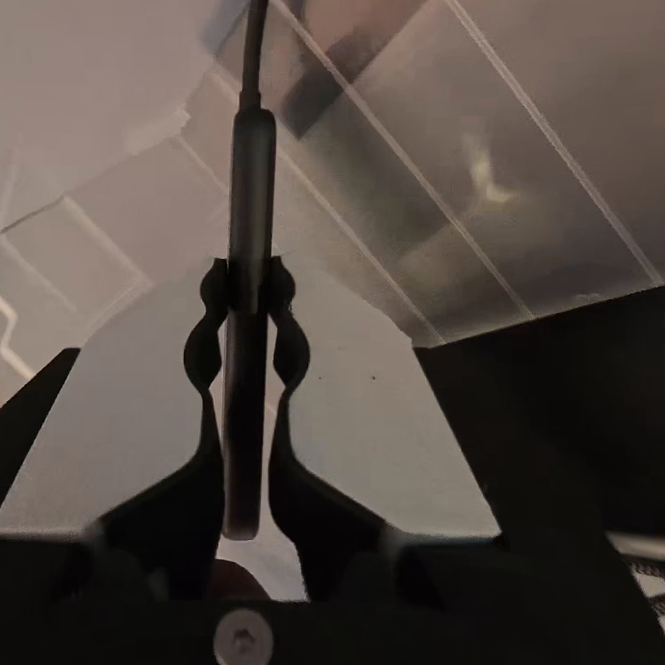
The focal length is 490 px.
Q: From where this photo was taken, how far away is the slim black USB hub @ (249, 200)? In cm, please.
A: 11.7 cm
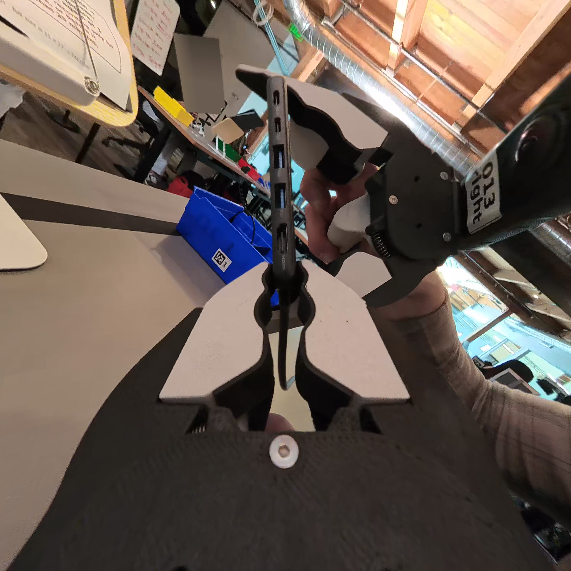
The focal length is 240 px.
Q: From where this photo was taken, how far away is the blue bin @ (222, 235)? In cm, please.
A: 48.0 cm
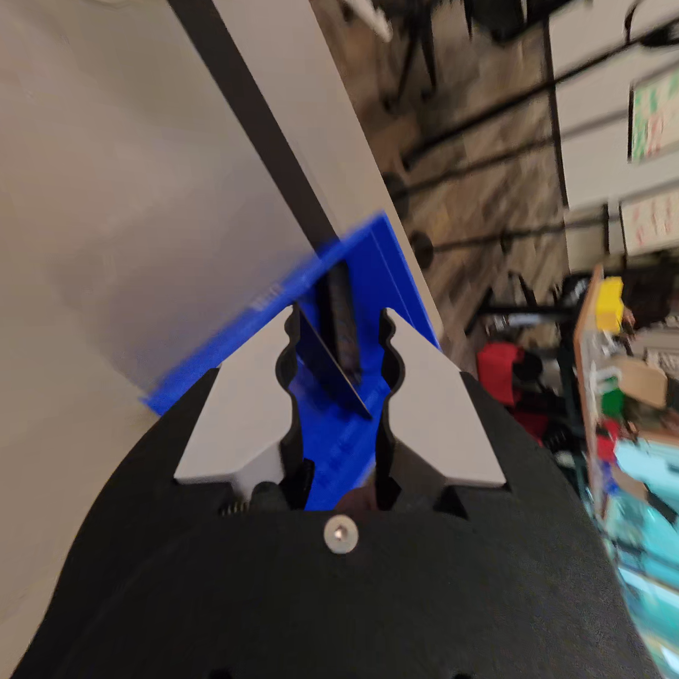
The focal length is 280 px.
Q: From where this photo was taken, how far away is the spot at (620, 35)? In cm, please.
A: 258.0 cm
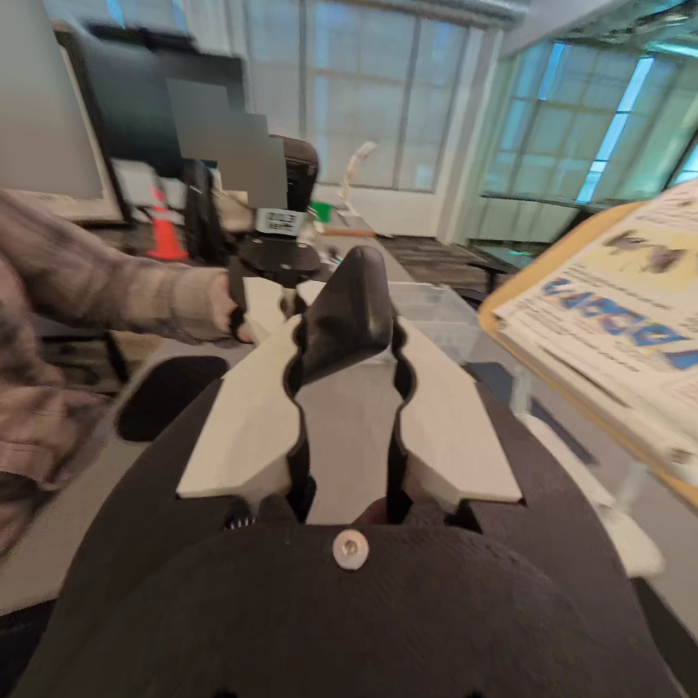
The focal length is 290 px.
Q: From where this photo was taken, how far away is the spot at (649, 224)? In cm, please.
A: 32.6 cm
